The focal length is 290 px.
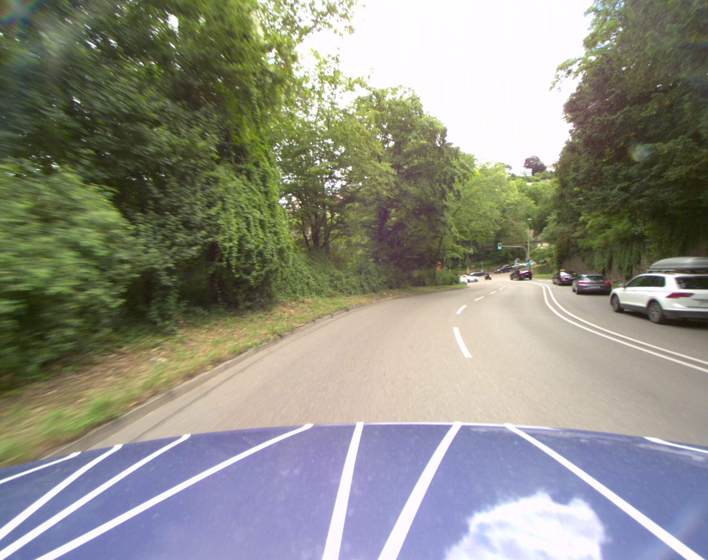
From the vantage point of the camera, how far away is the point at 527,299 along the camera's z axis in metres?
17.3

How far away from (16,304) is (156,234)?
3.08 metres

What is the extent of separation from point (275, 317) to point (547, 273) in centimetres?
4945

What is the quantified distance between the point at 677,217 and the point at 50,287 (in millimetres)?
22671

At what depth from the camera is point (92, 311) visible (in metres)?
3.74

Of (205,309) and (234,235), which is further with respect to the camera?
(205,309)

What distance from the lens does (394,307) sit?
13.4 metres

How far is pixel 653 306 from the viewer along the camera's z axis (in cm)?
889

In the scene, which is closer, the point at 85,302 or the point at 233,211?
the point at 85,302

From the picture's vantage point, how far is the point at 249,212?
713cm

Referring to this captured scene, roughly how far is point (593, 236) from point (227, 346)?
42.5 meters

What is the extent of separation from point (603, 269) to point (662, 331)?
27030 millimetres

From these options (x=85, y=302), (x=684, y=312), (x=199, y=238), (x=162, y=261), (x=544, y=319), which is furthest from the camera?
(x=544, y=319)

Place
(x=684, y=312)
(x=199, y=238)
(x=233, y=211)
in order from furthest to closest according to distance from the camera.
(x=684, y=312) → (x=233, y=211) → (x=199, y=238)

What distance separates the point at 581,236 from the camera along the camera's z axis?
119 ft

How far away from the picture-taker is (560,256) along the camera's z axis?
41.6 meters

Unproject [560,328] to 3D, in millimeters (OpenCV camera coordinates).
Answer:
(6268, 1457, 8625)

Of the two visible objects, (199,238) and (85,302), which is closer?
(85,302)

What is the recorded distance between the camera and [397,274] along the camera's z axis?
876 inches

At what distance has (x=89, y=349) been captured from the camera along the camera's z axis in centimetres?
384

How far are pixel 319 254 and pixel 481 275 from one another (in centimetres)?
6034

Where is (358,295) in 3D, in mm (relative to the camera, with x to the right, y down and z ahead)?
(258, 820, 15896)

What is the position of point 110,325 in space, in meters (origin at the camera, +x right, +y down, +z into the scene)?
(-3.33, 0.63, 4.04)
